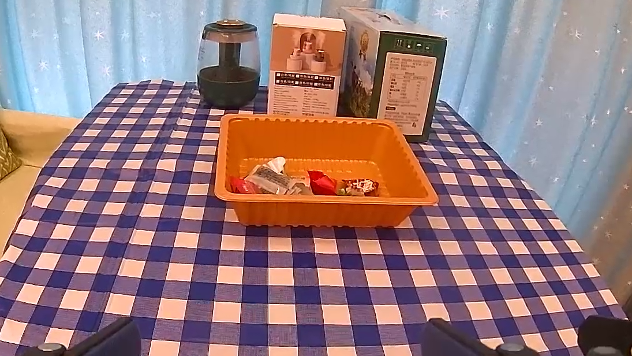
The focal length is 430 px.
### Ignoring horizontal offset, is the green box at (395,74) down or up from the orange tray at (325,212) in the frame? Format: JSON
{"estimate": "up"}

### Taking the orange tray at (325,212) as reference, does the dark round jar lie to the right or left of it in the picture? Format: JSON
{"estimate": "left"}

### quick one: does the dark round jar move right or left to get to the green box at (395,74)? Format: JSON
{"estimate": "right"}

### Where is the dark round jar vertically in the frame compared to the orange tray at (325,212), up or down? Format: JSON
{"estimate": "up"}

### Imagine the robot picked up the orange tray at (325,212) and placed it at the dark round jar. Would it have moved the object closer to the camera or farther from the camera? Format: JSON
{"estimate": "farther"}

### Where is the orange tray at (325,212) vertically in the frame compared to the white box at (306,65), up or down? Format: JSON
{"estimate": "down"}

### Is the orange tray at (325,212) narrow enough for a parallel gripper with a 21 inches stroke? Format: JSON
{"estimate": true}

